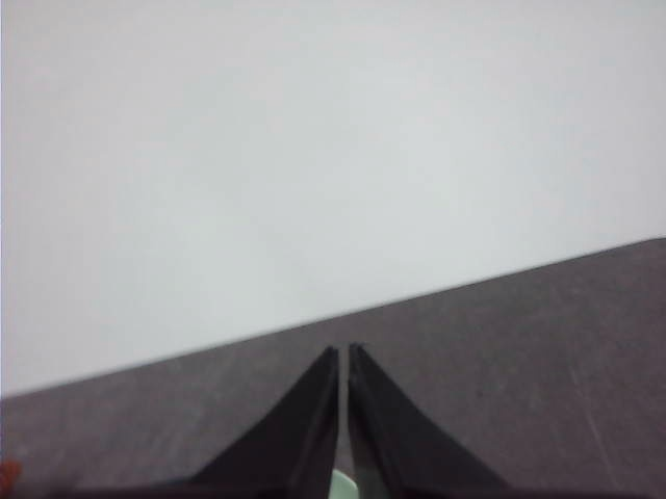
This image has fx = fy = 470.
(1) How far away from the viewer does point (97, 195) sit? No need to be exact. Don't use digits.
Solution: Seventy-one centimetres
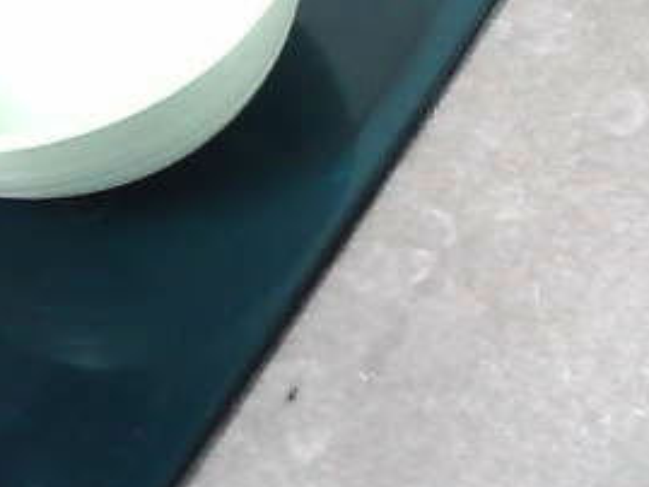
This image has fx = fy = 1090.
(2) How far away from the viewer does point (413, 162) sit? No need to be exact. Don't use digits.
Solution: Twenty-nine centimetres
